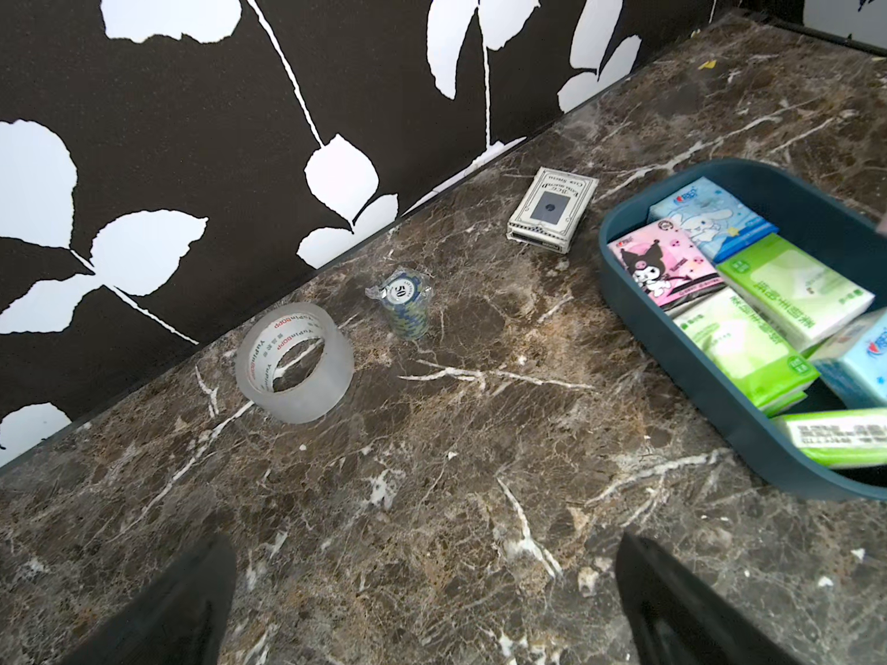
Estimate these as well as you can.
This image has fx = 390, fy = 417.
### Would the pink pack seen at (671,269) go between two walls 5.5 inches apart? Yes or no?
yes

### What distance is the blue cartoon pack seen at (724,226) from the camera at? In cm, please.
30.2 centimetres

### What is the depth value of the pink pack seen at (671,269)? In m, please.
0.295 metres

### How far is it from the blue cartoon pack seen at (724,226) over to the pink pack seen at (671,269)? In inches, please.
2.3 inches

